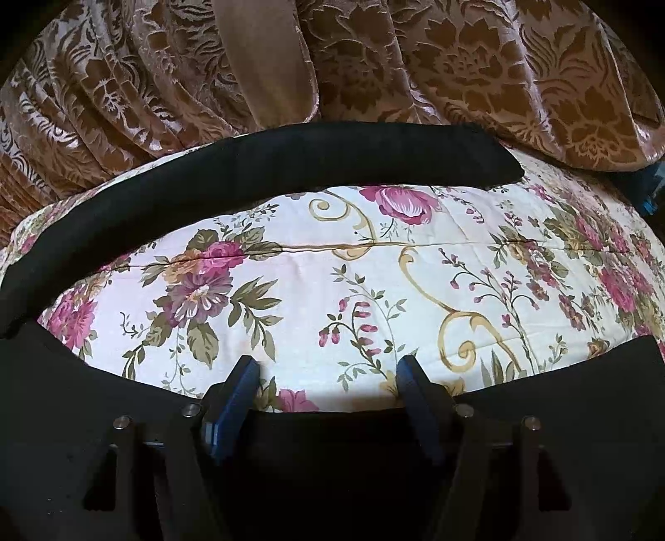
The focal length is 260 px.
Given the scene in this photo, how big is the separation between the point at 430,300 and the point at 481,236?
0.270 feet

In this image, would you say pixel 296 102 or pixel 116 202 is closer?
pixel 116 202

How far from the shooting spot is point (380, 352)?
11.5 cm

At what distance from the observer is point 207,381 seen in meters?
0.106

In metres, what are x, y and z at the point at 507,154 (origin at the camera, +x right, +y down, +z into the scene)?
(0.225, -0.170, 0.227)

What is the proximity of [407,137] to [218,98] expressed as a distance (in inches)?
11.95

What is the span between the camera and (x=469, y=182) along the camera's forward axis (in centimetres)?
21.4

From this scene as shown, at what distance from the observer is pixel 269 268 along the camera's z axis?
14.8cm

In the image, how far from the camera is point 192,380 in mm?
105

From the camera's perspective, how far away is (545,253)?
154mm

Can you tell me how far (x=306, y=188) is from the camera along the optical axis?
0.202 m

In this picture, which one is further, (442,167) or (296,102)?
(296,102)

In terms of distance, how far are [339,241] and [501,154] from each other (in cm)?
25.4

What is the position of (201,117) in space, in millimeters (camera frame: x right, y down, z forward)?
(-185, -255, 278)

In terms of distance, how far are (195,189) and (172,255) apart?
6.3cm

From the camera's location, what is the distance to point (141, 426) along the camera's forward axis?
0.200 ft

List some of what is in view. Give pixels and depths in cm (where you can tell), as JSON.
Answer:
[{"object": "flowered bedspread", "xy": [332, 291], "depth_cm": 13.7}, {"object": "brown patterned curtain", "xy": [498, 62]}]
